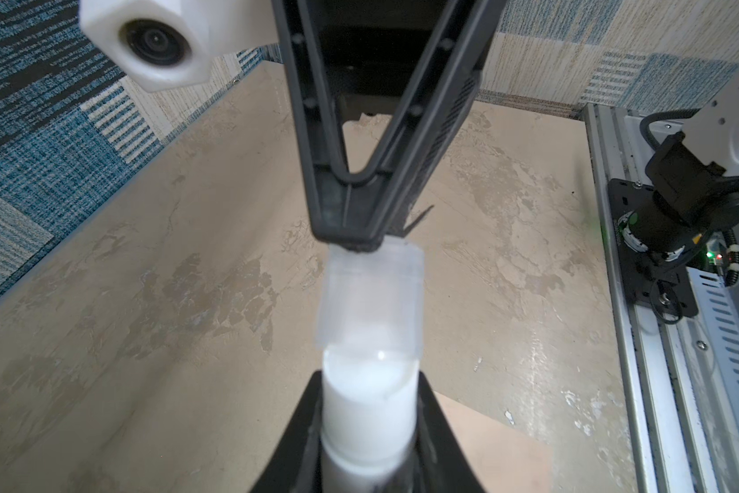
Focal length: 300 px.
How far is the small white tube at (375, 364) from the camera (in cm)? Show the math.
Real span ≈ 2.2 cm
Edges: (322, 364), (420, 365)
Apparent span = √((420 − 322)² + (365 − 364)²) = 98 px
Distance = focal length × real span ÷ apparent span = 300 × 2.2 ÷ 98 = 6.7 cm
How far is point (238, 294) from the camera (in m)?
0.370
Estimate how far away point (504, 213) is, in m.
0.440
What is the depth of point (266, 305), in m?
0.362
